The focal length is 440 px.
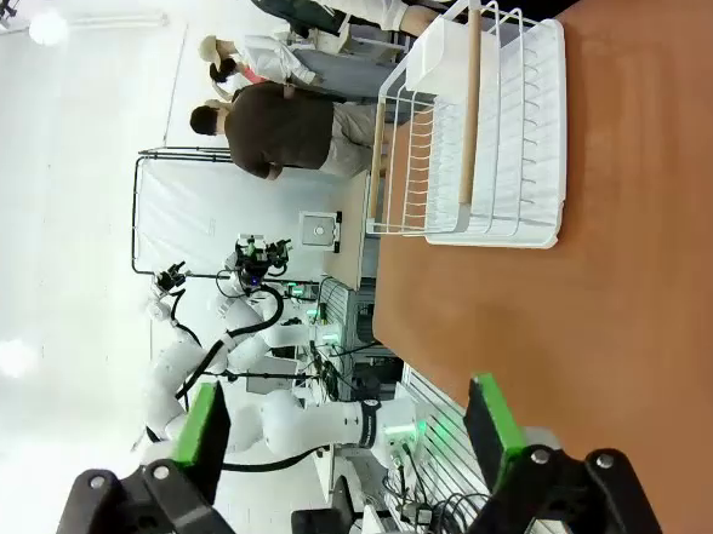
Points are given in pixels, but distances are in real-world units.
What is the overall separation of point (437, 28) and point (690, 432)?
58.1cm

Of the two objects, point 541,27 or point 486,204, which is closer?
point 541,27

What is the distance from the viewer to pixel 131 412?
4172 mm

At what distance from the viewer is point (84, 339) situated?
4014mm

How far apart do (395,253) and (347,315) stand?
1.123 metres

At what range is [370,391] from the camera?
8.079 feet

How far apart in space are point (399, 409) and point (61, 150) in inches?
181.49

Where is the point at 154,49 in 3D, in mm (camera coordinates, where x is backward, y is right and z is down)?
(-4164, -2264, -2477)

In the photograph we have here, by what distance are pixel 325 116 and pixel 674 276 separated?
2.165 metres

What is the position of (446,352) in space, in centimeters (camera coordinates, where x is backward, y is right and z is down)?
(-80.1, 17.0, 16.1)

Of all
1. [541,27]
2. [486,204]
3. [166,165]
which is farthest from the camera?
[166,165]

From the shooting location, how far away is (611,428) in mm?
384

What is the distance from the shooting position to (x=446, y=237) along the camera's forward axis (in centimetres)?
83.6

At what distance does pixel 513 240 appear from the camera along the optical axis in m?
0.603

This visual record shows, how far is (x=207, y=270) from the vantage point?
3.557 metres

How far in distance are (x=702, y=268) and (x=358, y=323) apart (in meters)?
2.022

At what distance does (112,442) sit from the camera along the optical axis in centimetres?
410.4

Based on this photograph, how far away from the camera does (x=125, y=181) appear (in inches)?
162.11

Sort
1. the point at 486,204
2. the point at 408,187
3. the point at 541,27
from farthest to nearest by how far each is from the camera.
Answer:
the point at 408,187 > the point at 486,204 > the point at 541,27

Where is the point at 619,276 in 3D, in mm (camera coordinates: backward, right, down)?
(-407, 277, 9)

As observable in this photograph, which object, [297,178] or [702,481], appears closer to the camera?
[702,481]

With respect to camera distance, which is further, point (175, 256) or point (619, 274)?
point (175, 256)

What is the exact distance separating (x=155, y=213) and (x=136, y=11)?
2.814 m
